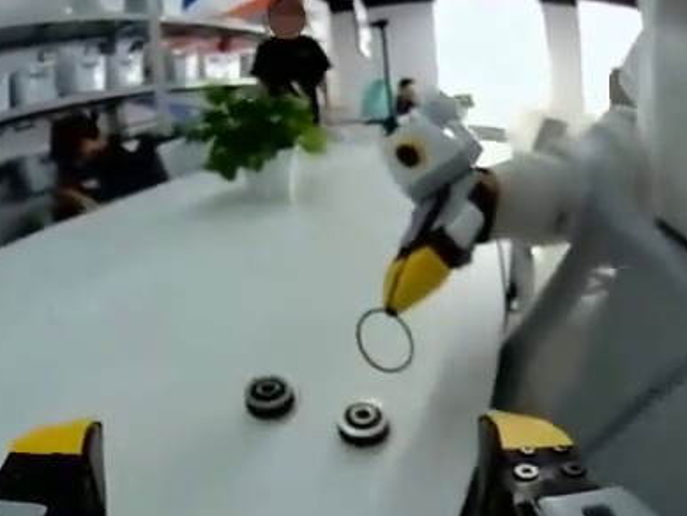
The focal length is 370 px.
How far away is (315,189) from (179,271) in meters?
0.527

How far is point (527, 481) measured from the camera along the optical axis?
2.80 inches

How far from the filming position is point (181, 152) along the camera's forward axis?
1.326 m

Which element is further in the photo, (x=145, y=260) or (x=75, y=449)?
(x=145, y=260)

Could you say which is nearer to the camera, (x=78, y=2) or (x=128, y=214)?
(x=128, y=214)

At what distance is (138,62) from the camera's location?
1.971m

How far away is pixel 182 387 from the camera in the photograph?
13.22 inches

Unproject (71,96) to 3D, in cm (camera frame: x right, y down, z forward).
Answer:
(-150.6, -93.1, 156.4)

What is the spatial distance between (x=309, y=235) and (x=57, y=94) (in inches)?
79.48

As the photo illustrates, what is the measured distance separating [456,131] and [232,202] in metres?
0.778

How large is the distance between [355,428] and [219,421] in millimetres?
121

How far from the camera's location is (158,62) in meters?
2.079

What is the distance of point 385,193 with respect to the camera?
0.949 m

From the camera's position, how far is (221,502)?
0.730ft

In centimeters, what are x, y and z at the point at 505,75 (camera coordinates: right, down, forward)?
(225.8, -236.9, 425.0)

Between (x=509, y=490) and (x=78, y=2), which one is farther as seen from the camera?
(x=78, y=2)

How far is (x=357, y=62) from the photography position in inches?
191.09

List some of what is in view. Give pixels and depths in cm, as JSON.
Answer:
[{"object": "green plant", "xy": [251, 131], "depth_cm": 83.6}]
